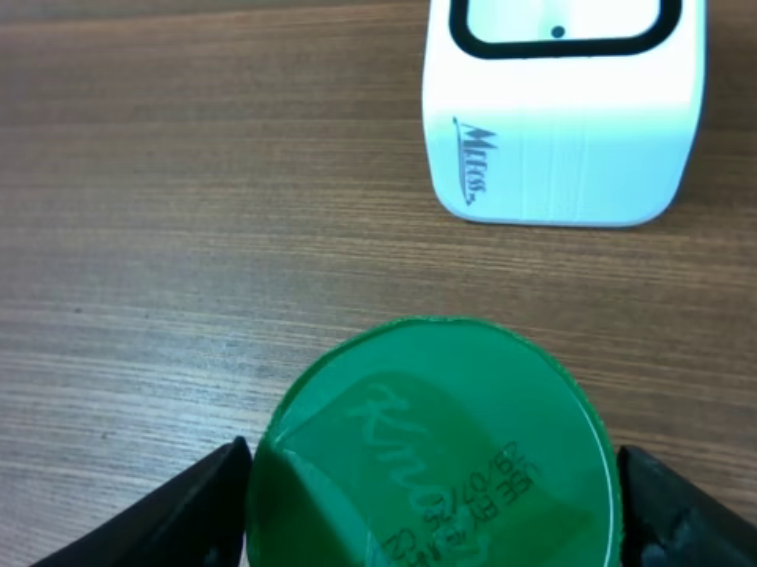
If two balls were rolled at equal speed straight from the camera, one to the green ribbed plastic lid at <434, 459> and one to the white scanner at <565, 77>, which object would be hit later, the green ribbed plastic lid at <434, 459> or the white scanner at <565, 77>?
the white scanner
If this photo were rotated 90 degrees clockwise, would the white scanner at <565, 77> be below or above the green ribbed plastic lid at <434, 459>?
below
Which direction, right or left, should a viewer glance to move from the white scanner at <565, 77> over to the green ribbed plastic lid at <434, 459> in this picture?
left
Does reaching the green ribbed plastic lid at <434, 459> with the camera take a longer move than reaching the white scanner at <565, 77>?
no
